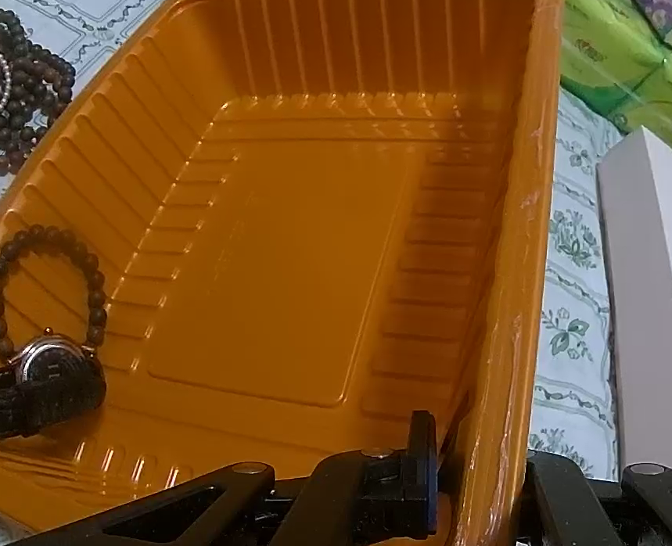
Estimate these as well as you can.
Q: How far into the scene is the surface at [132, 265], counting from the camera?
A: 252mm
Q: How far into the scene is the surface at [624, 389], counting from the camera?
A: 325mm
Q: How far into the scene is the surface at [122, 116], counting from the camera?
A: 256mm
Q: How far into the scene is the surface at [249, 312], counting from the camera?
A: 220mm
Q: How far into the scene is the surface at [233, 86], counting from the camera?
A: 309mm
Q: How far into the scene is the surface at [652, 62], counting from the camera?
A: 449mm
